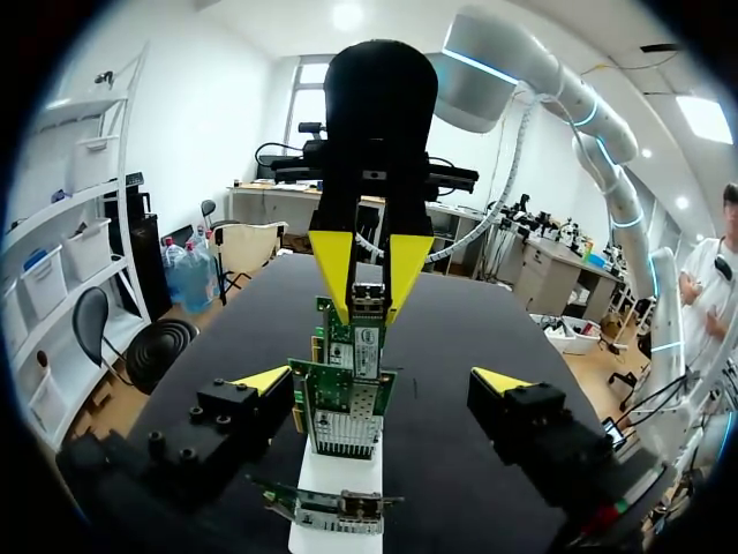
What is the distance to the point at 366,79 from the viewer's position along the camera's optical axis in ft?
0.335

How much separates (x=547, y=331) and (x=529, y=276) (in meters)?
0.505

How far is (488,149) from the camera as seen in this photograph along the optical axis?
2.467 metres

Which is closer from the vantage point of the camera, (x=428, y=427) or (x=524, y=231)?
(x=428, y=427)

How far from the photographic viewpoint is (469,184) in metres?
0.150

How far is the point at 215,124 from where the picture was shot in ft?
5.424

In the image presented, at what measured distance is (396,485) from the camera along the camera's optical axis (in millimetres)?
180

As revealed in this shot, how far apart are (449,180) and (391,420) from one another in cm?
26.0

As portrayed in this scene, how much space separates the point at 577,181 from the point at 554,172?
437 mm

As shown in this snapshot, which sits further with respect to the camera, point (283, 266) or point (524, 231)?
point (524, 231)

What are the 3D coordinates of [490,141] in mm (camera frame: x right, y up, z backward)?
(1372, 1750, -2420)

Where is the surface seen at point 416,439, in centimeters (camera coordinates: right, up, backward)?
(4.2, -18.1, -23.6)

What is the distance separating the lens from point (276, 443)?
199 mm

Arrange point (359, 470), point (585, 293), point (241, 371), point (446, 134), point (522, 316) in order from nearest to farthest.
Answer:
point (359, 470) → point (241, 371) → point (522, 316) → point (585, 293) → point (446, 134)

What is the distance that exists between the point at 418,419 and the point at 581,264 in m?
2.077

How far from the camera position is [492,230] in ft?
8.095

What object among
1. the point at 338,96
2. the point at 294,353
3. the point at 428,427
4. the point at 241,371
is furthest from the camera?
the point at 294,353

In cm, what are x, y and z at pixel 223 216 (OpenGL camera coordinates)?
(-183.3, 76.9, -233.0)

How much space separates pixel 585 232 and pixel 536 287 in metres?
1.640

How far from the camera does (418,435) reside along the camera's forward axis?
0.791ft

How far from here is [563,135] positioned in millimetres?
2111

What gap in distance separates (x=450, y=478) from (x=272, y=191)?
103.01 inches
